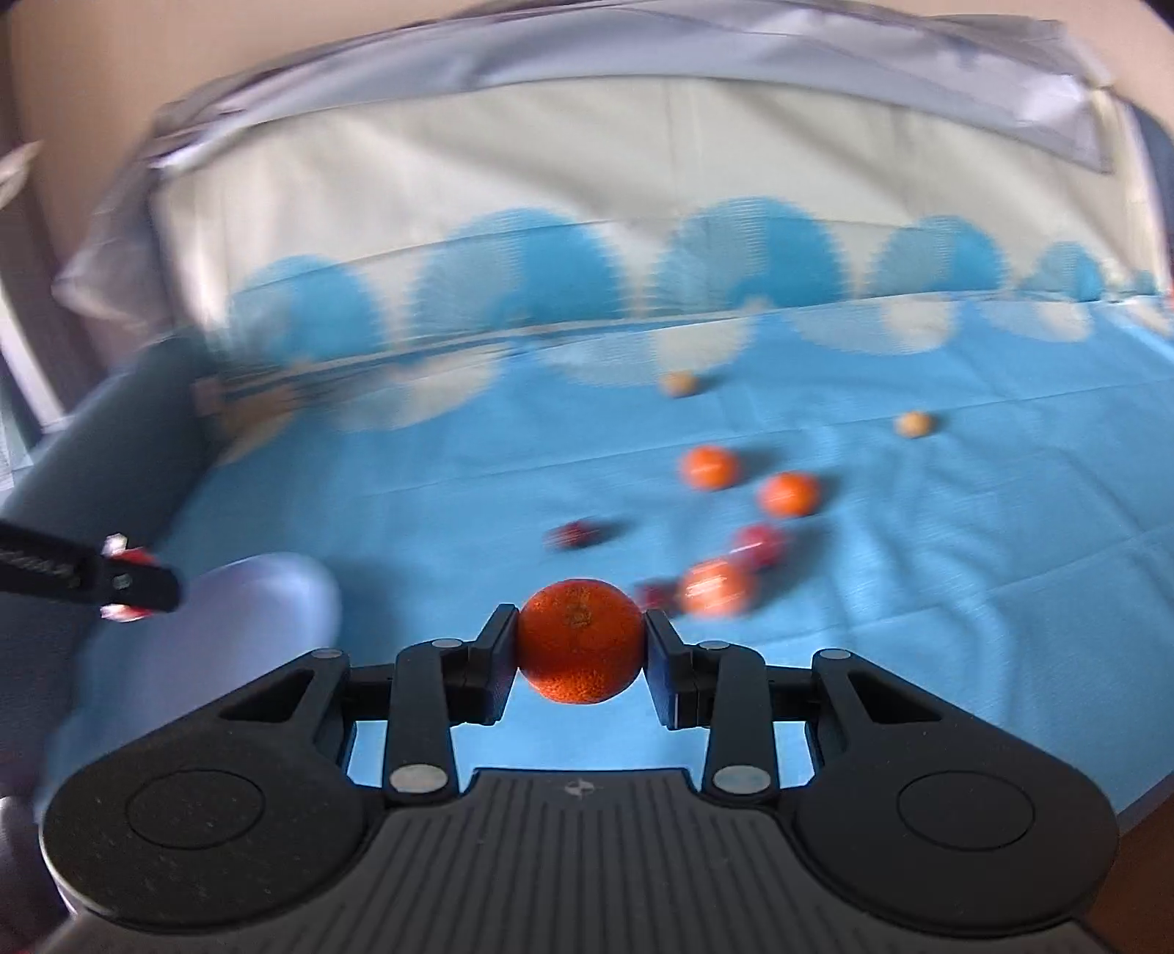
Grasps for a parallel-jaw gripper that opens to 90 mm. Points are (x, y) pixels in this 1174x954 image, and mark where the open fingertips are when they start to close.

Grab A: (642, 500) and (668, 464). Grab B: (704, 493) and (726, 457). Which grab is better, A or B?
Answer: B

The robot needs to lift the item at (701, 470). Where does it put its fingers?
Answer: [[685, 449], [735, 496]]

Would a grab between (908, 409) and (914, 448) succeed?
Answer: Yes

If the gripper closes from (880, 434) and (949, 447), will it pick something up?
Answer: No

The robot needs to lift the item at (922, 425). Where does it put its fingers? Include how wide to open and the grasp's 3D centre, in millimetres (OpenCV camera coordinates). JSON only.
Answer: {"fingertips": [[880, 421], [947, 433]], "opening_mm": 68, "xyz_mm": [305, -60, 437]}

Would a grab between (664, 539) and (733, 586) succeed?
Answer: No

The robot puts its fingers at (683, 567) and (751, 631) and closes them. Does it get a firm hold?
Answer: Yes

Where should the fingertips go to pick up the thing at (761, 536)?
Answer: [[722, 534], [747, 627]]

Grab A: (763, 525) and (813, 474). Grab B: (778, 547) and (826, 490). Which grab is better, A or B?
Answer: A

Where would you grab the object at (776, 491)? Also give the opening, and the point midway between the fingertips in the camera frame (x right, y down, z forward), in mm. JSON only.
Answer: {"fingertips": [[738, 500], [842, 497]], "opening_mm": 82, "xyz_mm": [159, 5, 398]}

